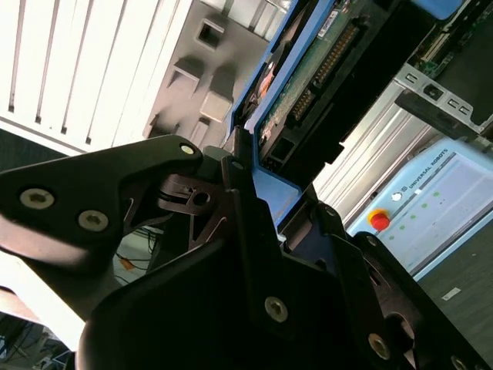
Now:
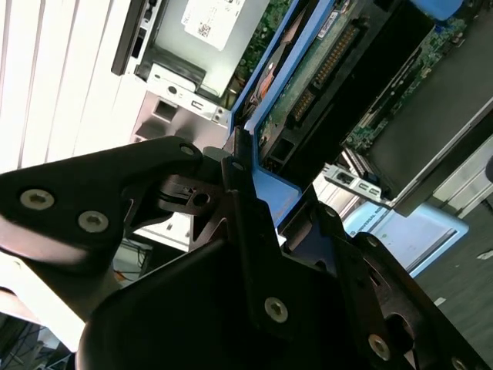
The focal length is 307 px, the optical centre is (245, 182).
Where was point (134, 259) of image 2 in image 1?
[144, 245]
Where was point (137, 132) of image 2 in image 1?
[176, 65]
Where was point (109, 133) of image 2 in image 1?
[141, 73]
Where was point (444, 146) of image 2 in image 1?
out of view
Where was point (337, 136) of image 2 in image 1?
moved
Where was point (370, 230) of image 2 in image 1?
[421, 188]
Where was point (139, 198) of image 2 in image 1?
on the gripper
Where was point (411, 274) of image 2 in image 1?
[459, 240]
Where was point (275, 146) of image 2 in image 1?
moved
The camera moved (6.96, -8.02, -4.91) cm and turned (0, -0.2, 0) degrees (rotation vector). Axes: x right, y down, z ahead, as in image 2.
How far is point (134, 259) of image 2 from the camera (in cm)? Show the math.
In image 1: (144, 245)
Lens distortion: small
Corrected for the turn = (144, 245) rotated by (0, 0.2, 0) degrees = (145, 245)
Disparity in y = 245 - 259 = -14 px
Pixels from centre = 245 - 182 = 63 px
Depth = (focal length · move down - pixels from centre · move ahead) / disparity = (307 · (-8.02) - 63 · (-4.91)) / (-14) = (-2462.14 - (-309.33)) / (-14) = -2152.81 / (-14) = 153.8 cm
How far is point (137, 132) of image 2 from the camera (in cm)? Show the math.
In image 1: (176, 65)
Lens distortion: small
Corrected for the turn = (176, 65) rotated by (0, 0.2, 0) degrees = (177, 65)
Disparity in y = 65 - 132 = -67 px
Pixels from centre = 65 - 182 = -117 px
Depth = (focal length · move down - pixels from centre · move ahead) / disparity = (307 · (-8.02) - (-117) · (-4.91)) / (-67) = (-2462.14 - 574.47) / (-67) = -3036.61 / (-67) = 45.3 cm
